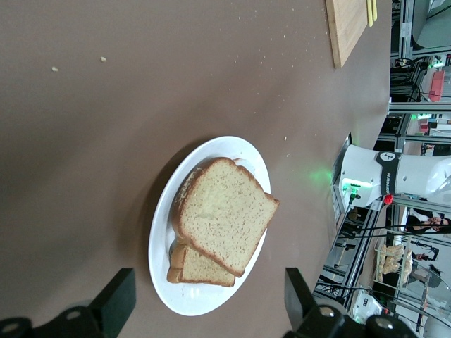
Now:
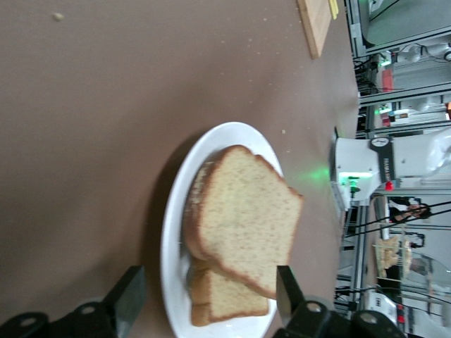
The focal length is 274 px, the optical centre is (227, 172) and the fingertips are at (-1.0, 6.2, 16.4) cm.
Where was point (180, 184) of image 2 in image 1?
[173, 182]
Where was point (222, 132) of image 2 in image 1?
[215, 144]
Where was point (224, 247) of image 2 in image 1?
[199, 232]
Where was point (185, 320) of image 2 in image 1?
[163, 277]
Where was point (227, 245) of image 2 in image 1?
[201, 231]
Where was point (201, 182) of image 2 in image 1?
[189, 183]
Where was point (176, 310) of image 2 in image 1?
[157, 269]
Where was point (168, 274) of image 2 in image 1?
[154, 243]
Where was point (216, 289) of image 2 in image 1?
[190, 260]
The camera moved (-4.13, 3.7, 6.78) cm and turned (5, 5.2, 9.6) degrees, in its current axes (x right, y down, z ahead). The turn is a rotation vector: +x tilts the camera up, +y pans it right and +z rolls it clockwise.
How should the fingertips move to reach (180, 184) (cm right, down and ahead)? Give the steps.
Same point in image 1: (173, 182)
Lens distortion: small
Without the rotation = (173, 182) rotated by (-5, -5.2, -9.6) degrees = (151, 218)
Parallax in y = 218 - 184 = 34 px
Pixels from centre = 218 - 172 = 46 px
Depth = (focal length · move down - pixels from centre · move ahead) / parallax = (274 · 3.7 - 46 · 6.78) / 34 = (1013.8 - 311.88) / 34 = 701.92 / 34 = 20.6 cm
Right of the camera = (x - centre x) · depth / focal length = (180 - 227) · 20.6 / 274 = -3.5 cm
Down from the camera = (y - centre y) · depth / focal length = (184 - 172) · 20.6 / 274 = 0.9 cm
Offset = (right, down, depth) - fingertips = (-3.5, 0.9, 20.6) - (-1.0, 6.2, 16.4) = (-2.5, -5.3, 4.2) cm
If I closed now, would that point be between the fingertips? no
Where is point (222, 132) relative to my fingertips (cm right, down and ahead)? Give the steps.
Same point in image 1: (215, 144)
Lens distortion: small
Without the rotation = (215, 144) rotated by (-5, -5.2, -9.6) degrees = (188, 172)
Parallax in y = 172 - 132 = 40 px
Pixels from centre = 172 - 172 = 0 px
Depth = (focal length · move down - pixels from centre · move ahead) / parallax = (274 · 3.7 - 0 · 6.78) / 40 = (1013.8 - 0) / 40 = 1013.8 / 40 = 25.3 cm
Right of the camera = (x - centre x) · depth / focal length = (222 - 227) · 25.3 / 274 = -0.5 cm
Down from the camera = (y - centre y) · depth / focal length = (132 - 172) · 25.3 / 274 = -3.7 cm
Offset = (right, down, depth) - fingertips = (-0.5, -3.7, 25.3) - (-1.0, 6.2, 16.4) = (0.5, -9.9, 8.9) cm
If I closed now, would that point be between the fingertips? no
